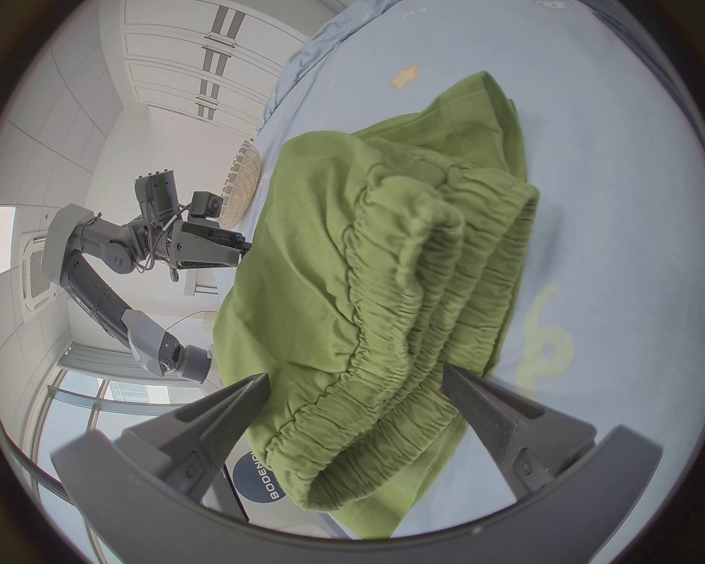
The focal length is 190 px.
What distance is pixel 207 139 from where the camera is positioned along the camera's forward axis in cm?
156.3

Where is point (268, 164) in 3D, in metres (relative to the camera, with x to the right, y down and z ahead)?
(-0.198, -0.283, 0.387)

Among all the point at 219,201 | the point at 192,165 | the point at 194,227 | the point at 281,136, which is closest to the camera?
the point at 194,227

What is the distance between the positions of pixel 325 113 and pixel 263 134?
0.767m

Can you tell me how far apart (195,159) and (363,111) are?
9.269 ft

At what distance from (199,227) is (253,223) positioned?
7.65 inches

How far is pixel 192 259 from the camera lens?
0.542 ft

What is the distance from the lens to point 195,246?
0.165 metres

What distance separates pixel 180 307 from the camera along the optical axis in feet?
8.397

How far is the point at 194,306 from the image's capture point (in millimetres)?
2731

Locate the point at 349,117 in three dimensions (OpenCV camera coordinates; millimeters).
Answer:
(-2, -189, 174)

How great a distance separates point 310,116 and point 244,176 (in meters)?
0.220

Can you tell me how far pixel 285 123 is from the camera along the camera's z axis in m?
0.402

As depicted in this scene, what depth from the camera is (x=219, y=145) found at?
1683mm

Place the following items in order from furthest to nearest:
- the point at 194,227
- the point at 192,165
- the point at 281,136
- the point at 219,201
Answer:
the point at 192,165, the point at 281,136, the point at 219,201, the point at 194,227

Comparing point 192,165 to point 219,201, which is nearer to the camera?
point 219,201

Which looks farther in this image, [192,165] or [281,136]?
[192,165]

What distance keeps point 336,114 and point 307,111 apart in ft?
0.548

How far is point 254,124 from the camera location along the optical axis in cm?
151.1

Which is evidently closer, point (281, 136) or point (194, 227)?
point (194, 227)

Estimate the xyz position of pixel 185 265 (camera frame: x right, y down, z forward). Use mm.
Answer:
(-185, -20, 169)

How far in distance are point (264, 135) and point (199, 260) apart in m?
0.816

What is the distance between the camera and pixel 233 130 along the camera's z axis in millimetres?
1609
